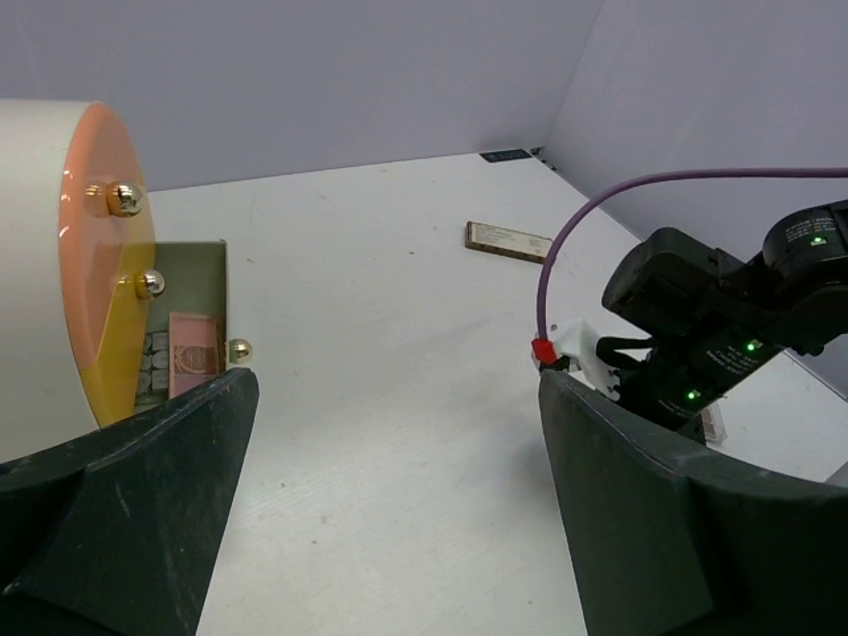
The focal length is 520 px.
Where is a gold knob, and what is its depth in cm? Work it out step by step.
Position in the image: (125, 198)
Edges: (125, 182), (125, 216)
Apparent size = 216 − 182 = 34 px
Physical size ≈ 2.1 cm
Depth = focal length × physical size ÷ apparent size = 520 × 2.1 ÷ 34 = 32.1 cm
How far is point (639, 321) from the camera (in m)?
0.374
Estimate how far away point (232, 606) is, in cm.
36.3
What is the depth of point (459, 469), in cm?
47.6
